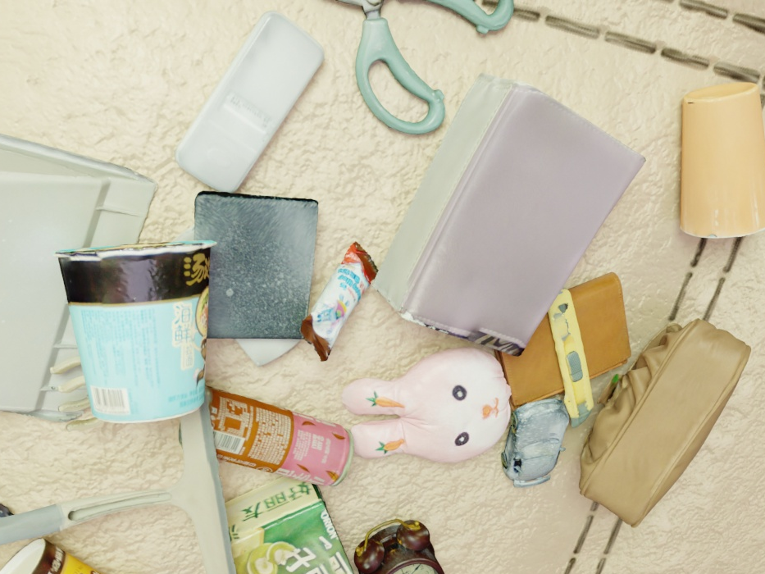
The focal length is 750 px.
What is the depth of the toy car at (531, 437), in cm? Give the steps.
Edge pixels: (547, 398), (523, 486)
Actual span across the view ~ 9.0 cm
Apparent span = sqrt((547 - 523)**2 + (486 - 398)**2) = 91 px
Distance = focal length * actual span / apparent span = 750 * 9.0 / 91 = 74.2 cm
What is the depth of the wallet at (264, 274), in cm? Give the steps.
Edge pixels: (255, 195), (256, 339)
Actual span across the view ~ 11.4 cm
Apparent span = sqrt((256 - 255)**2 + (339 - 195)**2) = 144 px
Distance = focal length * actual span / apparent span = 750 * 11.4 / 144 = 59.4 cm
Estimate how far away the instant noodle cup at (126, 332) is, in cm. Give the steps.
Edge pixels: (135, 244), (135, 422)
Actual span across the view ~ 12.7 cm
Apparent span = 422 - 244 = 178 px
Distance = focal length * actual span / apparent span = 750 * 12.7 / 178 = 53.5 cm
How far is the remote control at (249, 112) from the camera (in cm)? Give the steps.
Edge pixels: (299, 28), (200, 181)
Actual span across the view ~ 13.7 cm
Apparent span = sqrt((299 - 200)**2 + (181 - 28)**2) = 182 px
Distance = focal length * actual span / apparent span = 750 * 13.7 / 182 = 56.5 cm
